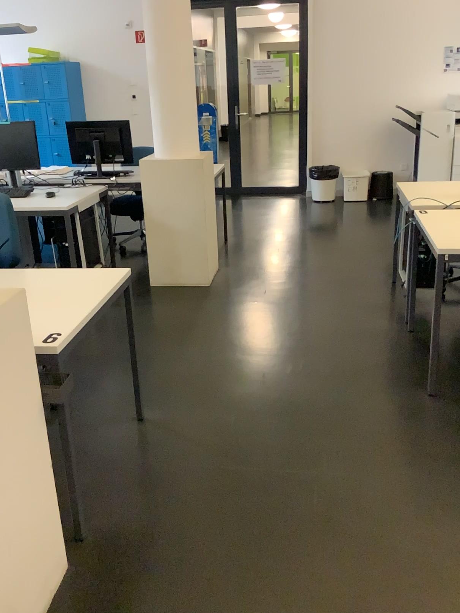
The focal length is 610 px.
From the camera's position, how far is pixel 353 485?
7.61 ft

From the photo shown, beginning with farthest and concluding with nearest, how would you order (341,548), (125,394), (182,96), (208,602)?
(182,96) → (125,394) → (341,548) → (208,602)

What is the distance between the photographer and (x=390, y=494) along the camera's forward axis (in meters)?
2.26

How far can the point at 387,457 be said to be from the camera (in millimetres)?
2474

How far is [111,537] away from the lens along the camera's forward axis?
6.91 ft

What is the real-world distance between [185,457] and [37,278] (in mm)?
952

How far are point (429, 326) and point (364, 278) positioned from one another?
1.67 meters

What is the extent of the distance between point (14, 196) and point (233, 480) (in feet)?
8.98

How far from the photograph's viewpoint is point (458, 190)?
3751 mm

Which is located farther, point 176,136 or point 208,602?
point 176,136

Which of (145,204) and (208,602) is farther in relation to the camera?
(145,204)

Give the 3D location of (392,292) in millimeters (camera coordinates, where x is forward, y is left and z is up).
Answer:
(4157, -1115, 96)

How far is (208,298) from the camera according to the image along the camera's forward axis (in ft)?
14.1

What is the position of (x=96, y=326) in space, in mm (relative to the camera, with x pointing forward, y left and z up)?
(3899, 856, -130)

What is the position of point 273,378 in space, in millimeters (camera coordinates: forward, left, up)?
(3150, -224, -368)

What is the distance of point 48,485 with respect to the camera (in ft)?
6.15

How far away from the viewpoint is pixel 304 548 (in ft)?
6.65

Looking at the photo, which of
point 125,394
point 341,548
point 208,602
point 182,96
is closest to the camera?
point 208,602

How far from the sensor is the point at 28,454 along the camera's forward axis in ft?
5.64

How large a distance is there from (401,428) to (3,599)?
172 cm

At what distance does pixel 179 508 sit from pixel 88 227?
110 inches

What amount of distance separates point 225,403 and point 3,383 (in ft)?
4.92
